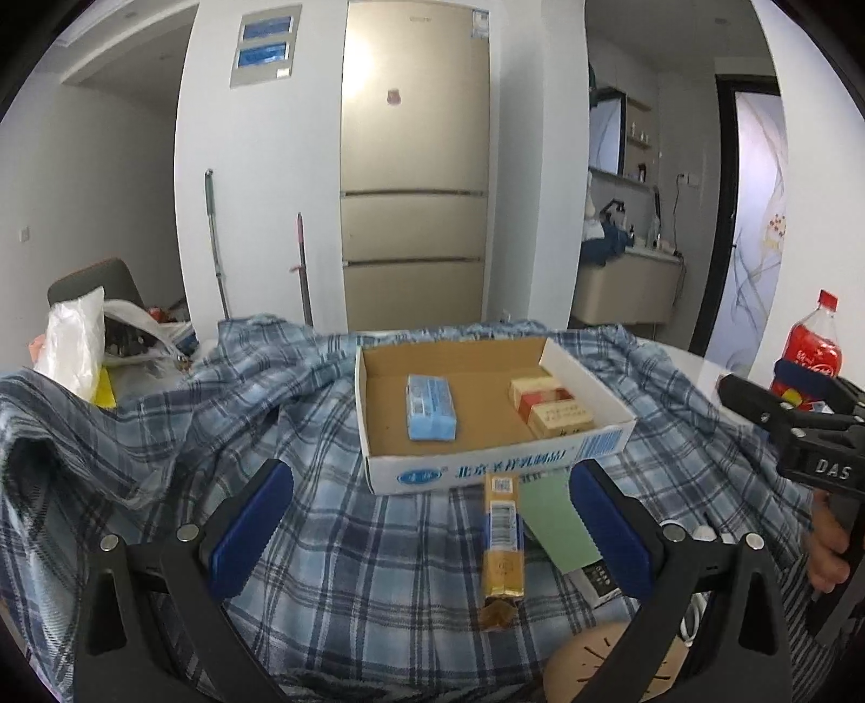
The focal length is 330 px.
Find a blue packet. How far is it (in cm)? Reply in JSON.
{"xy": [431, 413], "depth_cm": 28.8}
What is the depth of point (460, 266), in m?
1.181
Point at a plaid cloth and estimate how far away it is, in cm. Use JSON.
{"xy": [361, 596], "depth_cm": 16.0}
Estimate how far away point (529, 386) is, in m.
0.339
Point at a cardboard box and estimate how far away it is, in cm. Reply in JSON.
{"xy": [476, 384], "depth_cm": 38.0}
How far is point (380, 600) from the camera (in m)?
0.159
